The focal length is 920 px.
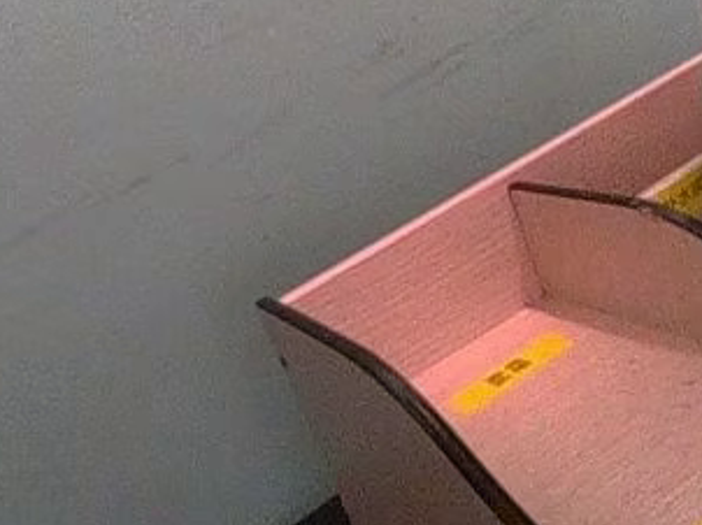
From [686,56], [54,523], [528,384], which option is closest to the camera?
[528,384]

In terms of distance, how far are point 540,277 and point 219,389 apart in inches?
6.07

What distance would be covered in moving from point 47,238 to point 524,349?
0.632 ft

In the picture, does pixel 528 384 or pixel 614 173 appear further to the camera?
pixel 614 173

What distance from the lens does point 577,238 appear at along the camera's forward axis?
1.120 ft

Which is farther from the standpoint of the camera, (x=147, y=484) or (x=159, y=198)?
(x=147, y=484)

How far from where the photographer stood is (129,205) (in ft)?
1.244

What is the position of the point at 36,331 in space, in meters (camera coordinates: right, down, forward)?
(-0.133, 0.029, 0.380)

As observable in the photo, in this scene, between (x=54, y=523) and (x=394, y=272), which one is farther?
(x=54, y=523)

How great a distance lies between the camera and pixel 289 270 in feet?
1.388

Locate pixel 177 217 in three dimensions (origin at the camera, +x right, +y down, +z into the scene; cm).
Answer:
(-7.5, -2.0, 39.1)

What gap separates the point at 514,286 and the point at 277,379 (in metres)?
0.127

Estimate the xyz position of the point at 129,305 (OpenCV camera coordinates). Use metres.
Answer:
(-0.097, 0.019, 0.394)

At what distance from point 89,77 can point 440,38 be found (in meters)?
0.162

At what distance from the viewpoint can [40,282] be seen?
1.225ft

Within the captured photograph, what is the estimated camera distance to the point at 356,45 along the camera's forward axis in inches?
15.84

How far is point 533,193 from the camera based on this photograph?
0.347 metres

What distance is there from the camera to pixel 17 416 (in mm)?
389

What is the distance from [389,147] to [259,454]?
15.8cm

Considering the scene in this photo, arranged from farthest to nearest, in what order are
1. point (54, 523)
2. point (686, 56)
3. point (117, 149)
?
point (686, 56), point (54, 523), point (117, 149)

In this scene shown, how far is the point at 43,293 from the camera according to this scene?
375mm

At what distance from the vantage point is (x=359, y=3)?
1.300 feet

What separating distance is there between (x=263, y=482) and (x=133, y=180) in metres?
0.166
